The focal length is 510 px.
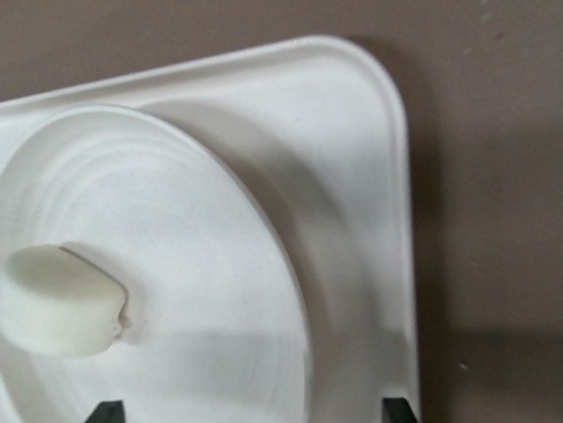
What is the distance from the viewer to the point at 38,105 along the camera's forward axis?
268 mm

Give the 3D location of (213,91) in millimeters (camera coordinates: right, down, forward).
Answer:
(-28, -50, 215)

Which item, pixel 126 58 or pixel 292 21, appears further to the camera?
pixel 126 58

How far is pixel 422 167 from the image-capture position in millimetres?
179

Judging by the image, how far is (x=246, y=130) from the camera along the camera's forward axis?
0.682 ft

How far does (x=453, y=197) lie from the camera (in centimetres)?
17.4

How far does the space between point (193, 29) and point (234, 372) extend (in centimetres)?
15.0

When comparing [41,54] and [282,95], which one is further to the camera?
[41,54]

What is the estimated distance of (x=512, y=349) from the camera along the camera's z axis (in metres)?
0.171

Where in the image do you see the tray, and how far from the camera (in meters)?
(370,172), 0.184 meters

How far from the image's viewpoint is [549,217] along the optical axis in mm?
160

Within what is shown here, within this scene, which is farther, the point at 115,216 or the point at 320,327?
the point at 115,216

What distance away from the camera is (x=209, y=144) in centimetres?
21.8

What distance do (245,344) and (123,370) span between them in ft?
0.269

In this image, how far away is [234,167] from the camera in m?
0.213

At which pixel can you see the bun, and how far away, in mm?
(60, 299), 227 mm

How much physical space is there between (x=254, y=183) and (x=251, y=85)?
39 millimetres

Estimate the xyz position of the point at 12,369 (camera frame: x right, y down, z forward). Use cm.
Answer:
(-16.0, 9.4, 30.1)

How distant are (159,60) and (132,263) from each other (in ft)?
0.315
